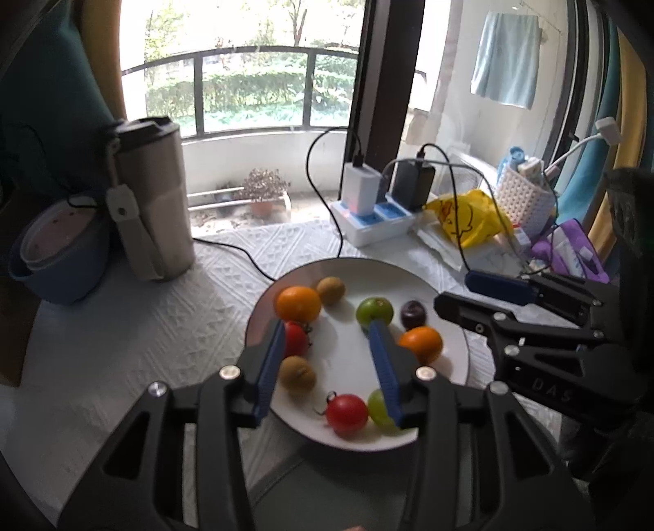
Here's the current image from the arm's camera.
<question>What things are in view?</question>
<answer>There are a plate of produce, black grippers, a metal tumbler, a power strip with cables, a yellow packet, a basket and a hanging towel.</answer>
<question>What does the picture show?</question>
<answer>Black robot grippers reach toward a plate of small fruits and tomatoes on a cloth-covered table by a window.</answer>
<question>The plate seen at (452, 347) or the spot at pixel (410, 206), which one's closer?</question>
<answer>The plate seen at (452, 347)</answer>
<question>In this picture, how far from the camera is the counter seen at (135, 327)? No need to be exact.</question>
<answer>184 mm</answer>
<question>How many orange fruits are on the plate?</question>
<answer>There are two orange fruits on the plate.</answer>
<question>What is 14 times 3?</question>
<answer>14 times 3 is 42.</answer>
